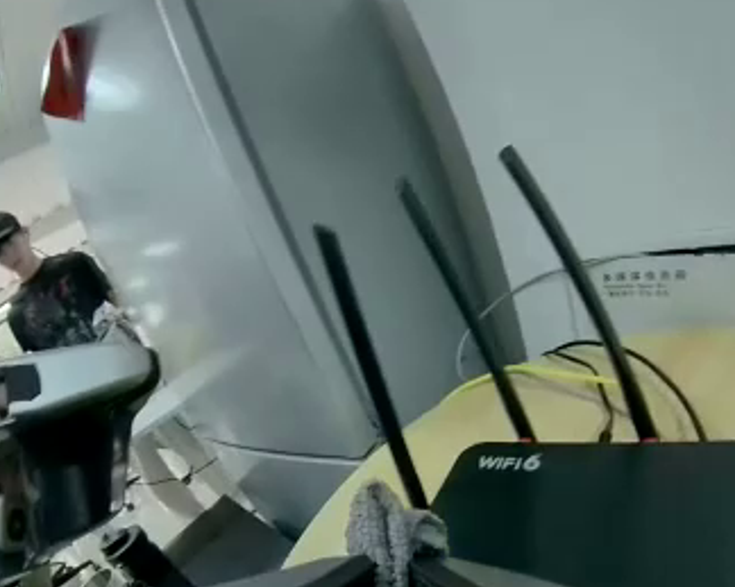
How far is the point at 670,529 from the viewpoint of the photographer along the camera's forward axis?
0.089 m

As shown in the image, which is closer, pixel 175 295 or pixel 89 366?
pixel 89 366

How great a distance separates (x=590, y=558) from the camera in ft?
0.316

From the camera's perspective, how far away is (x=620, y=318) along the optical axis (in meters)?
0.367

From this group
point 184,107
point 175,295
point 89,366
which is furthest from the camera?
point 175,295

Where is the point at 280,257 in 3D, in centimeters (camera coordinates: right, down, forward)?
(-8.7, -3.8, 35.2)

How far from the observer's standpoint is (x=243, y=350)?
0.415 m

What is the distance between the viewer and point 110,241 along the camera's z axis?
53.4 cm

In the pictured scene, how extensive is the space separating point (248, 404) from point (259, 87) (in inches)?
15.92

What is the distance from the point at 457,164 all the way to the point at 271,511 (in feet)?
2.655

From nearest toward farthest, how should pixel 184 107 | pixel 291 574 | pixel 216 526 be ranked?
pixel 291 574 < pixel 184 107 < pixel 216 526

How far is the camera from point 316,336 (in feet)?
1.191

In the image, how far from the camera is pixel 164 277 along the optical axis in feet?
1.525

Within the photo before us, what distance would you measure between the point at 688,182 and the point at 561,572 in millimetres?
396

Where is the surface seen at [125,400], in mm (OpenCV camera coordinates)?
(-126, 47, 153)

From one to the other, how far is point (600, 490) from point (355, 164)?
47.8 centimetres

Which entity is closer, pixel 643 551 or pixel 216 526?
pixel 643 551

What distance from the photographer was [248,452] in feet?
1.746

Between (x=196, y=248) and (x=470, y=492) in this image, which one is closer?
(x=470, y=492)

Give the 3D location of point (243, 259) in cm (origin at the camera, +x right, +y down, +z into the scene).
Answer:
(-12.5, -3.7, 35.2)

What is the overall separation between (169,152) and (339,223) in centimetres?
20.9

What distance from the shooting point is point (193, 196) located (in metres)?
0.361

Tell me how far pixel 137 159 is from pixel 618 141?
55.0cm
